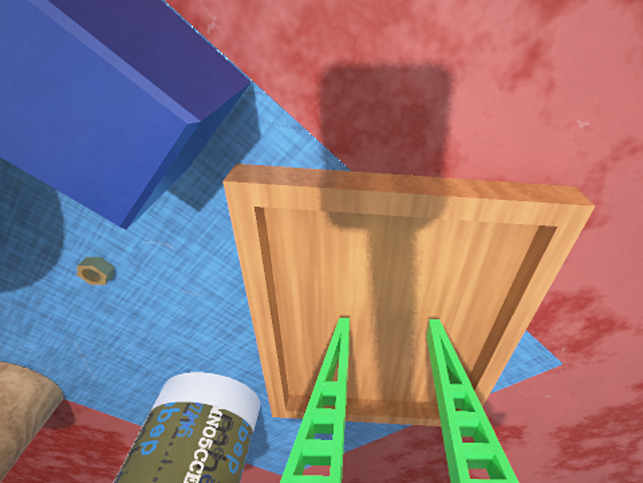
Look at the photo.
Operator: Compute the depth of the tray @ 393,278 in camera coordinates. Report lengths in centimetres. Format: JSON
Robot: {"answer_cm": 11.9}
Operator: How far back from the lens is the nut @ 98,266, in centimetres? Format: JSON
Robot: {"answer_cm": 13.2}
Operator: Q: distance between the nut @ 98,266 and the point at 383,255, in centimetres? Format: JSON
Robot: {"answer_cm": 10.2}
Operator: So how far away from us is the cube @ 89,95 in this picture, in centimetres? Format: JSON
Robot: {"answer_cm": 6.2}
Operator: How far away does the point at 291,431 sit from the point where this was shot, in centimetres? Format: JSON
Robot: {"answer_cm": 20.9}
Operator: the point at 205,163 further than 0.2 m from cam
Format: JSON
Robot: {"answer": false}
